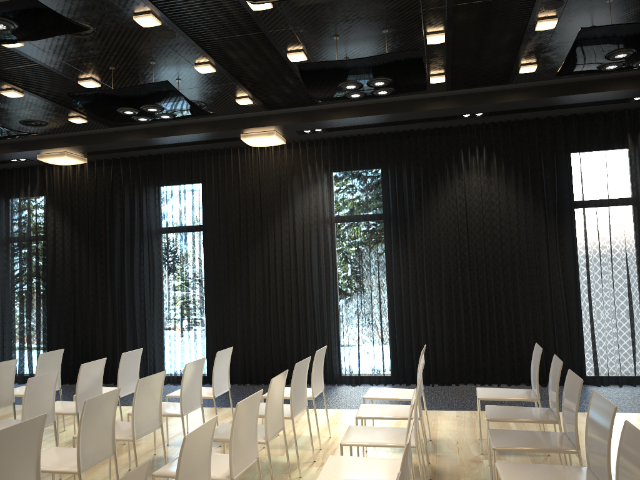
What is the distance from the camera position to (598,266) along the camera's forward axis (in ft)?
22.8

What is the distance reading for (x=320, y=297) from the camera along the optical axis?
7.71 m

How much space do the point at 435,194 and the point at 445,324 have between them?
175cm

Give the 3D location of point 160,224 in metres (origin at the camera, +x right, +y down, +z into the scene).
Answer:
(-2.39, -0.24, 8.32)

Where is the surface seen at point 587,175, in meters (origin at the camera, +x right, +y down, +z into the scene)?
(3.41, -0.82, 7.07)

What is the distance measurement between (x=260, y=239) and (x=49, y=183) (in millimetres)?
3626

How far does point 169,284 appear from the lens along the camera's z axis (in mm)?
8214

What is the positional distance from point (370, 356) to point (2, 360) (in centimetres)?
596

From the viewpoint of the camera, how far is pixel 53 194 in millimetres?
8854

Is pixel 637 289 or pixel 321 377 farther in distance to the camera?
pixel 637 289

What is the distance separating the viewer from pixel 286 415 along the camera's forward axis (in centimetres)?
435

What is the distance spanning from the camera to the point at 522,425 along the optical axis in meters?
5.41

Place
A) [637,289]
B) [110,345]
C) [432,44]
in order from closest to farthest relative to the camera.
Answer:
[432,44] < [637,289] < [110,345]

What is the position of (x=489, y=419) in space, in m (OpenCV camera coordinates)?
(1.22, 1.30, 4.00)

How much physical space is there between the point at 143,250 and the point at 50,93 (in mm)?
2849

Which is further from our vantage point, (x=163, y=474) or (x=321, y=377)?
(x=321, y=377)

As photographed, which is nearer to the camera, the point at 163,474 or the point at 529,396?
the point at 163,474

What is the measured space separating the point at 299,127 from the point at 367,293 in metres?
2.41

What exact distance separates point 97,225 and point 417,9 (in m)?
6.10

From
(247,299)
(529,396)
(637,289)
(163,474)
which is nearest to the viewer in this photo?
(163,474)

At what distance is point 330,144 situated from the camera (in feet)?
25.7

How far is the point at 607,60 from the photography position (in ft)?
15.3

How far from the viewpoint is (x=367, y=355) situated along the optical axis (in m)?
7.58
